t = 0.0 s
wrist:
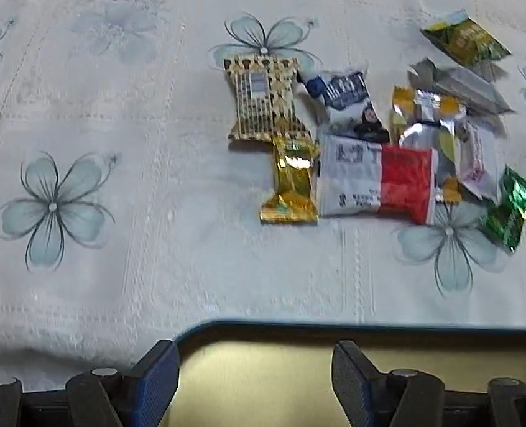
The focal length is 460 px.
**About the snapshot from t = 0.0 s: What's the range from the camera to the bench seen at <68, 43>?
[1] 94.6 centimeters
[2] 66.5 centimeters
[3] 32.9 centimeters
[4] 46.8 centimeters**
3

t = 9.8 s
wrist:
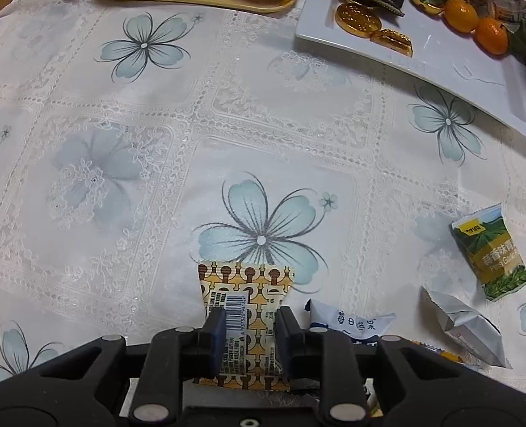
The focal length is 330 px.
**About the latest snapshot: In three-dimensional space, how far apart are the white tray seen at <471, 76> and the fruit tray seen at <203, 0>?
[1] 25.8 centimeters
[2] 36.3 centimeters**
1

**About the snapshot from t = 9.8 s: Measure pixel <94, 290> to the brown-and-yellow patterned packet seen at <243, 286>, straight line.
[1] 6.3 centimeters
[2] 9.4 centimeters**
2

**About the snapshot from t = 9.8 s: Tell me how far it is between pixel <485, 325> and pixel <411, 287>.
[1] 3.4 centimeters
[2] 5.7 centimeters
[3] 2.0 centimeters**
2

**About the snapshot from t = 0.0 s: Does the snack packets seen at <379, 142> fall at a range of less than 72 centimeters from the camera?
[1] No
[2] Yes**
2

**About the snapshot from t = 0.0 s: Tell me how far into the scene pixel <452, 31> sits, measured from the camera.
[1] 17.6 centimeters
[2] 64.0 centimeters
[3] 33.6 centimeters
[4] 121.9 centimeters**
3

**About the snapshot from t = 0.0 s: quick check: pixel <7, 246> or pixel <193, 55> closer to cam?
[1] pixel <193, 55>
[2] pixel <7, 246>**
2

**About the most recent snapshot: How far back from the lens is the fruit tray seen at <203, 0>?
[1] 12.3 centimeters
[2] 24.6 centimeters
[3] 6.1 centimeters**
2

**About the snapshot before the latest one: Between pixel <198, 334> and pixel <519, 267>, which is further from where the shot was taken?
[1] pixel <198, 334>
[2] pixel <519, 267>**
2

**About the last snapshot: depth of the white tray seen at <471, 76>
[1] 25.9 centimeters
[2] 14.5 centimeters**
1

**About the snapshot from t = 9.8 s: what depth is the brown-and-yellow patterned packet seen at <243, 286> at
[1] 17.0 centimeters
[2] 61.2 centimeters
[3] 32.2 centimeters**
1

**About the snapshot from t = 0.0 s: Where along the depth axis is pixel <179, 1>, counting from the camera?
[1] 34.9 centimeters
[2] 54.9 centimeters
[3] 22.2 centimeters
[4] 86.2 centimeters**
1

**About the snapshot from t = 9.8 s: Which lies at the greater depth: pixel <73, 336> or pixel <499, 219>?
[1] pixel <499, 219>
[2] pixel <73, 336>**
1

